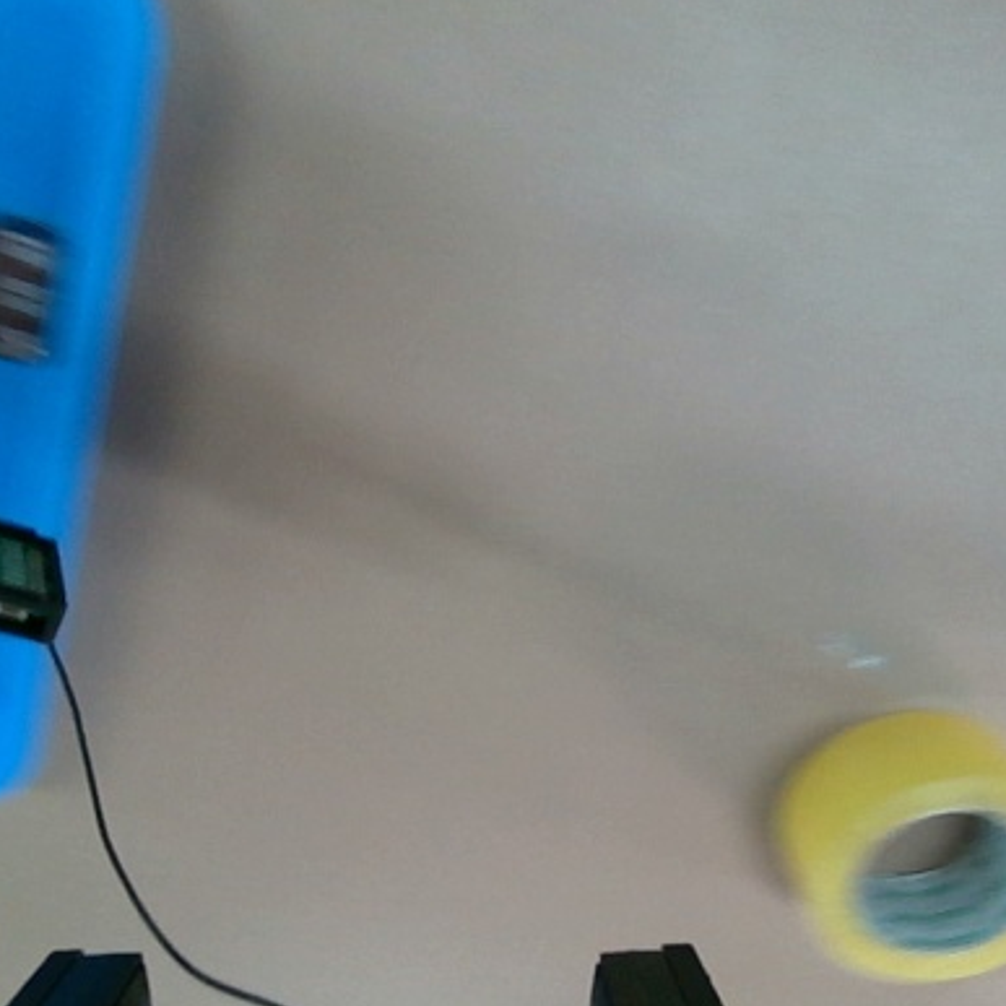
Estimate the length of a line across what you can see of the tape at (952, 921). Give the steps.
Actual size ≈ 12.2 cm
Edge pixels: (870, 721), (993, 967)
Size in the image = √((993 - 870)² + (967 - 721)²) = 275 px
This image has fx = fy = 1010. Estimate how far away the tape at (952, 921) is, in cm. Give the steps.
Distance = focal length × actual size / size in the image = 1010 × 12.2 / 275 = 44.8 cm
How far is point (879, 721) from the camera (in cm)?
42.8
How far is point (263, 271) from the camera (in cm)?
35.1
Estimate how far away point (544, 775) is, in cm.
44.8
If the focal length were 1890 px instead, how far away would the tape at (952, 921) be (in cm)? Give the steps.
Distance = focal length × actual size / size in the image = 1890 × 12.2 / 275 = 83.8 cm
